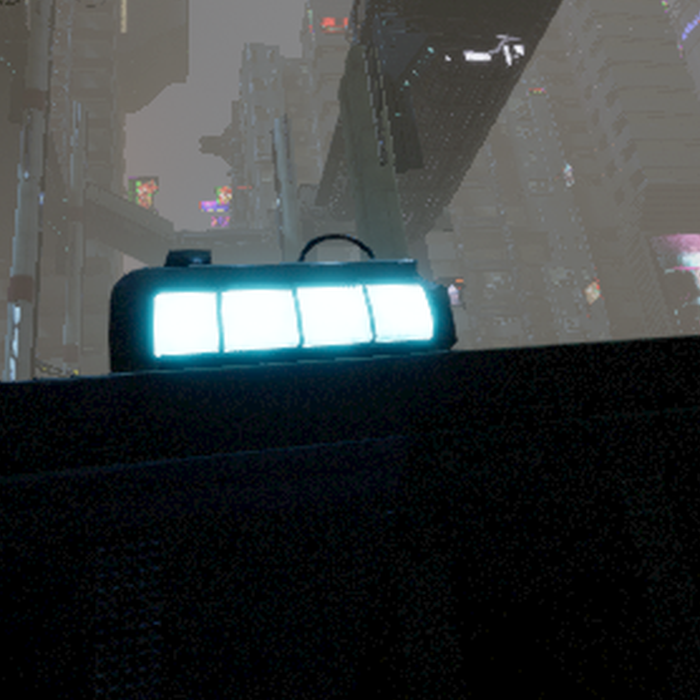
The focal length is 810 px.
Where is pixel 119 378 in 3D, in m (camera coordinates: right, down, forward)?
(-0.80, 0.08, 3.02)

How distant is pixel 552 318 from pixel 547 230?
8.37m

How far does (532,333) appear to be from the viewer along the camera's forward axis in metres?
65.0

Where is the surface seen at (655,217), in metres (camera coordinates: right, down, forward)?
(27.42, -11.80, 68.20)

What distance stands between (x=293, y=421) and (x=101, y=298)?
59.1 metres

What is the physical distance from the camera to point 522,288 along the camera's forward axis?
2612 inches

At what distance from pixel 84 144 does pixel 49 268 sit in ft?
37.0

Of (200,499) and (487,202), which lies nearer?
(200,499)

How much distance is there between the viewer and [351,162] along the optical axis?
20.9 metres

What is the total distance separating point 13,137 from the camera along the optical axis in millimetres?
45600

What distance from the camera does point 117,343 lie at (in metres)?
3.07

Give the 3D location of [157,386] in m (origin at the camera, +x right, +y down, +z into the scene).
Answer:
(-0.67, 0.11, 3.04)

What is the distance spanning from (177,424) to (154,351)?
0.28m

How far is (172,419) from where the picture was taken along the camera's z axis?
3007 mm

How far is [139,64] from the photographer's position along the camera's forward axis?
73504 mm

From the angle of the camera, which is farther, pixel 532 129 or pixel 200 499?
pixel 532 129

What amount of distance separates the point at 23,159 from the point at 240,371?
35142 mm

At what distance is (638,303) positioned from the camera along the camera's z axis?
69.4 meters

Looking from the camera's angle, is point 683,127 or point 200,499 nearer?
point 200,499

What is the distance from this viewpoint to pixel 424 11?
72.5ft

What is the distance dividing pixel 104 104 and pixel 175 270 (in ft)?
219
